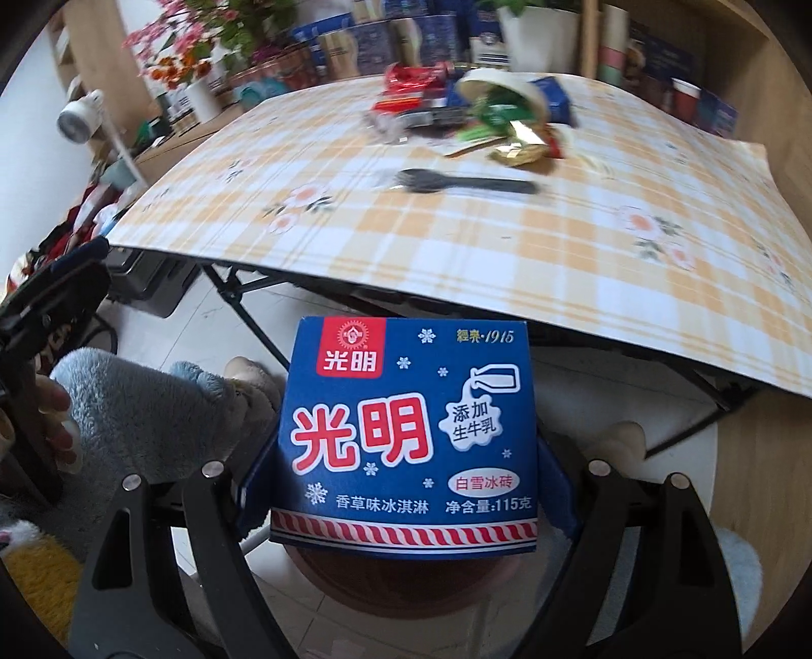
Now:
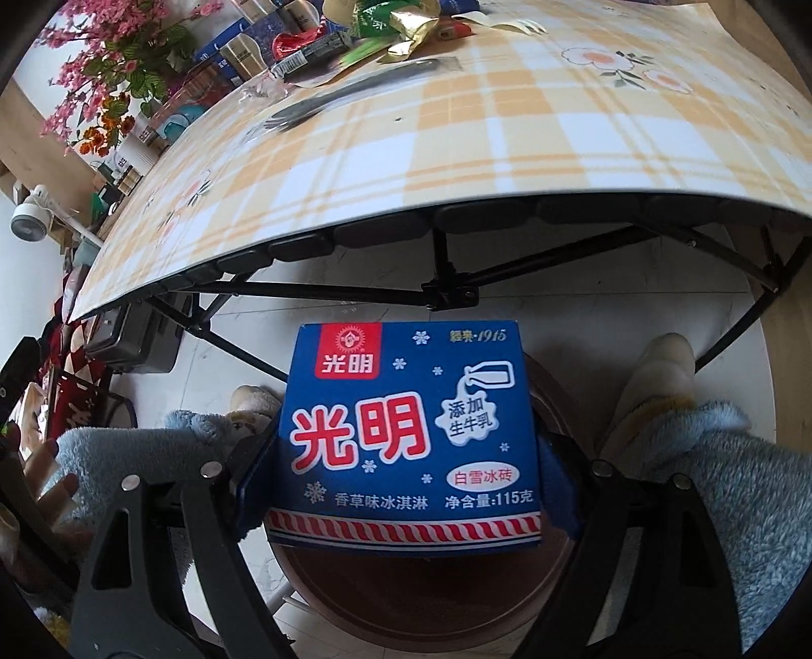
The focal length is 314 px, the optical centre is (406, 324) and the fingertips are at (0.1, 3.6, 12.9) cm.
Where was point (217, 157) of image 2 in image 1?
[332, 174]
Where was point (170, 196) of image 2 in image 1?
[272, 185]
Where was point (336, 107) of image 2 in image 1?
[456, 194]
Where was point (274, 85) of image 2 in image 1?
[394, 128]
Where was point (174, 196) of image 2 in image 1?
[279, 187]
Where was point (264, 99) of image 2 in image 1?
[381, 135]
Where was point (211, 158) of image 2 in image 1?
[323, 171]
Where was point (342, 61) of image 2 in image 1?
[457, 135]
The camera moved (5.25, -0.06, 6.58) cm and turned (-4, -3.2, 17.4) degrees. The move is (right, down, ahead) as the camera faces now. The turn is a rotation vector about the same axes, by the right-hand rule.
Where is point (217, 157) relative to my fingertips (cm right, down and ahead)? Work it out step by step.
Same point in image 1: (332, 174)
Lens distortion: too large to triangulate
Depth ≈ 18.4 cm
Right of the camera ≈ -14.5 cm
Down from the camera ≈ -13.0 cm
From the fingertips = (right, down, depth) − fingertips = (-14.5, -13.0, 18.4) − (0.1, 3.6, 12.9) = (-14.6, -16.6, 5.5) cm
Between the fingers? no
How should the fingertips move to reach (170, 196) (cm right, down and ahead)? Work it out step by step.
Same point in image 1: (272, 185)
Lens distortion: too large to triangulate
Depth ≈ 20.2 cm
Right of the camera ≈ -20.9 cm
Down from the camera ≈ -11.4 cm
From the fingertips = (right, down, depth) − fingertips = (-20.9, -11.4, 20.2) − (0.1, 3.6, 12.9) = (-21.0, -15.0, 7.3) cm
Between the fingers? no
